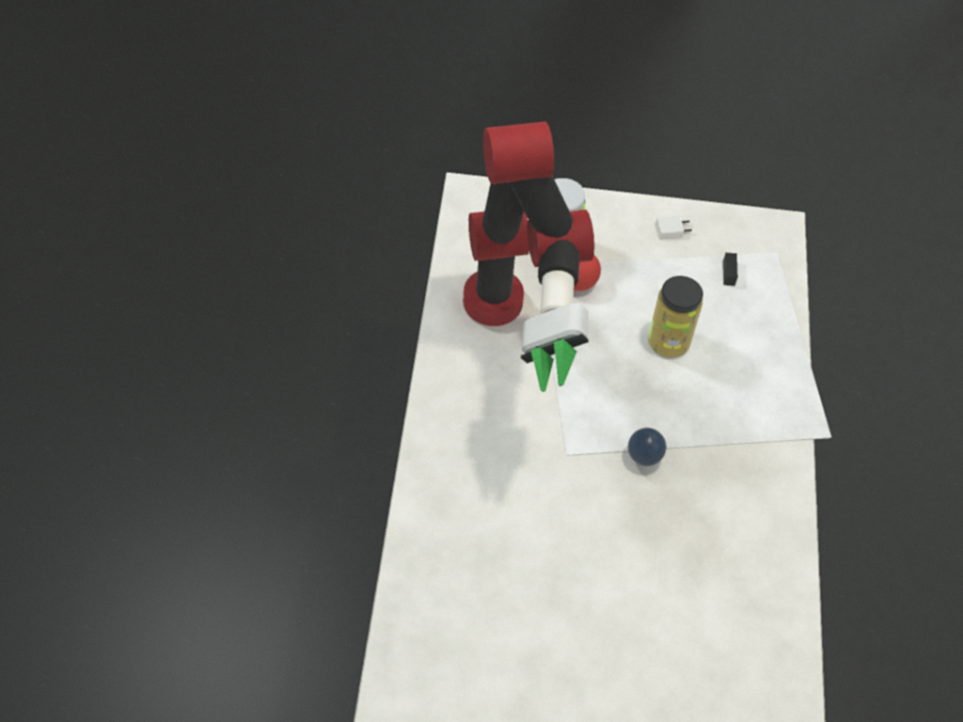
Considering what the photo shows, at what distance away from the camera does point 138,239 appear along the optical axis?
298.3 cm

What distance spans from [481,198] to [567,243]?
45.7 cm

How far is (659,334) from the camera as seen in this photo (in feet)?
6.627

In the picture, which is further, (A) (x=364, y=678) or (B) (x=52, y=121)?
(B) (x=52, y=121)

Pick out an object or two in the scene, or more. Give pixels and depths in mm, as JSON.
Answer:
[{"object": "jar", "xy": [675, 316], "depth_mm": 1968}, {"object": "ball", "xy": [647, 447], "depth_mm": 1905}]

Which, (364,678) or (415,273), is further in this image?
(415,273)

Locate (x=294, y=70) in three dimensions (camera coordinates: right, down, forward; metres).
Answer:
(-0.467, -0.728, 3.312)

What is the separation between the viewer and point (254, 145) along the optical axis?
3.161m

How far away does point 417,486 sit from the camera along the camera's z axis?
6.282ft

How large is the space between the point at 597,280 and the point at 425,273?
91.7cm

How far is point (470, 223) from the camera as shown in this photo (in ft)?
6.439

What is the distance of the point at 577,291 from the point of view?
2126mm

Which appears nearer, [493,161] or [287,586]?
[493,161]

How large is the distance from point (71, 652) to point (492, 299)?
1.062 meters

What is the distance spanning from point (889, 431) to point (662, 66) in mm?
1149

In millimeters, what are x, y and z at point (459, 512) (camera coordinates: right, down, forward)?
(-32, 217, 1893)

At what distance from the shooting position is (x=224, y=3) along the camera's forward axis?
135.44 inches

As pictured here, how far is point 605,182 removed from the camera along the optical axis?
3.141m
